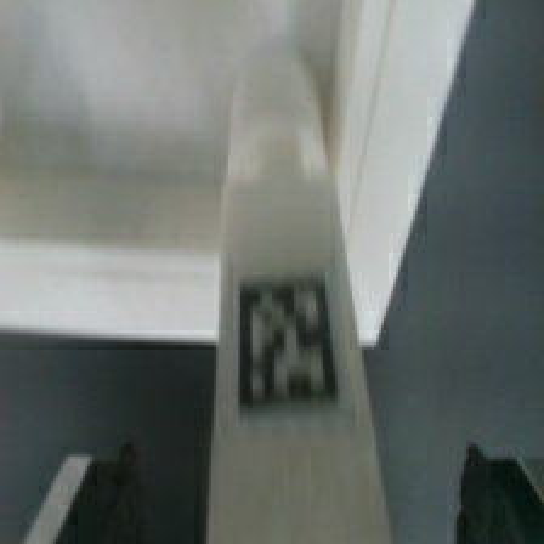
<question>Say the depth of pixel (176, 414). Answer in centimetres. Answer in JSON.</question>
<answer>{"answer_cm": 22.7}</answer>
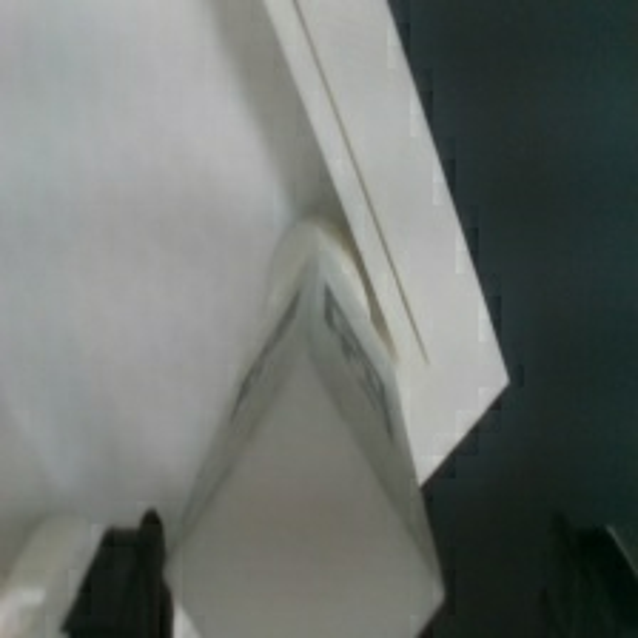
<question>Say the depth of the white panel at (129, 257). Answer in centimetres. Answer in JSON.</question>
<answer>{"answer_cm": 15.7}</answer>
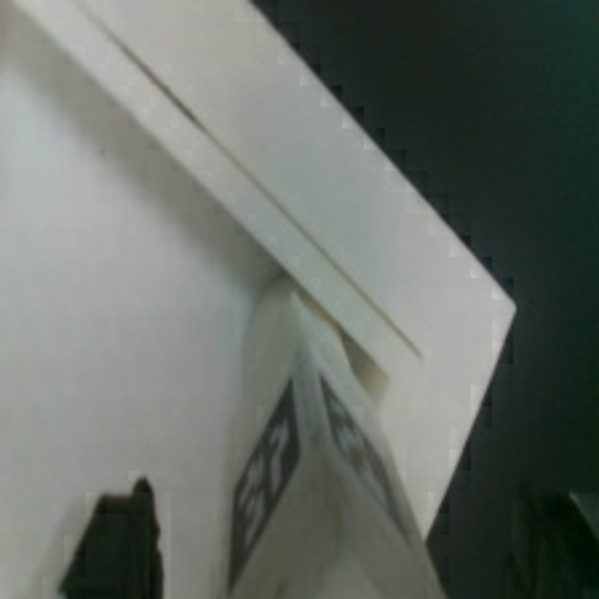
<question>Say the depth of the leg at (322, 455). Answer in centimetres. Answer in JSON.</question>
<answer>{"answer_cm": 6.9}</answer>
